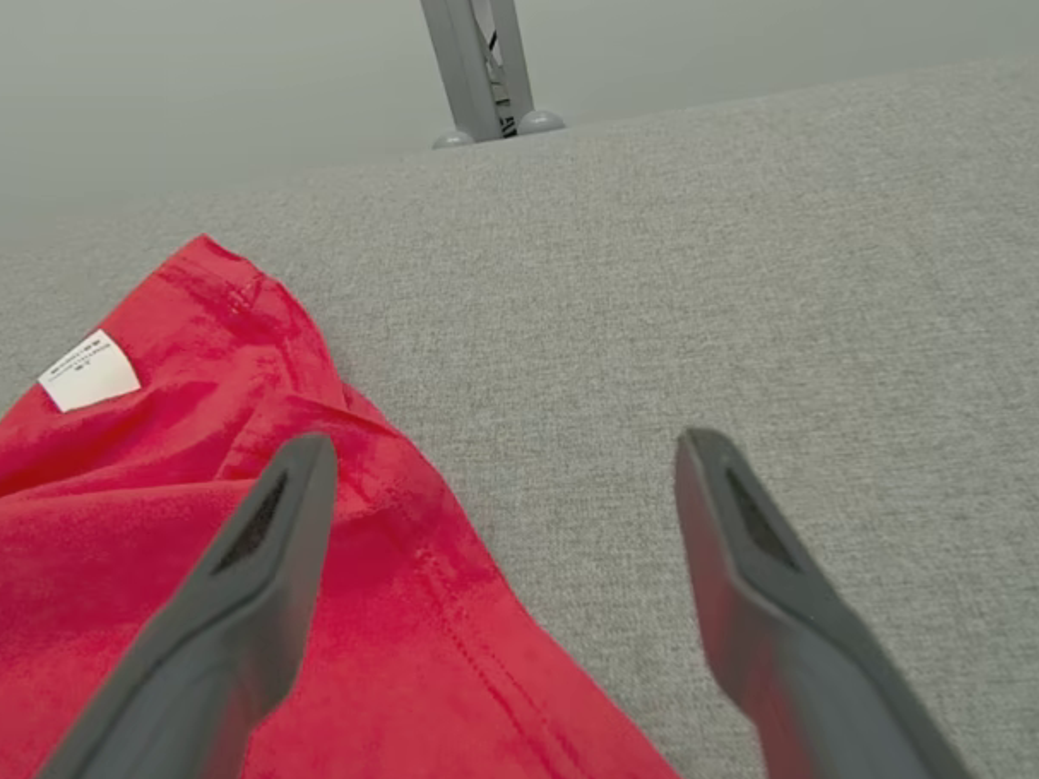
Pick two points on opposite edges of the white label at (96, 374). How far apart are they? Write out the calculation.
True size: about 2.4 cm
Edges: (57, 404), (123, 354)
Size in the image = sqrt((123 - 57)^2 + (404 - 354)^2) = 83 px
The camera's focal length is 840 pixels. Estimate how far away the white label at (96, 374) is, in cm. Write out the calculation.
Depth = focal length * true size / size in the image = 840 * 2.4 / 83 = 24.3 cm
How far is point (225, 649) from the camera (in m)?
0.07
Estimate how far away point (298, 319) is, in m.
0.26
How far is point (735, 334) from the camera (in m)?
0.24
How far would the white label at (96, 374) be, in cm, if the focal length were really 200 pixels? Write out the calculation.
Depth = focal length * true size / size in the image = 200 * 2.4 / 83 = 5.8 cm
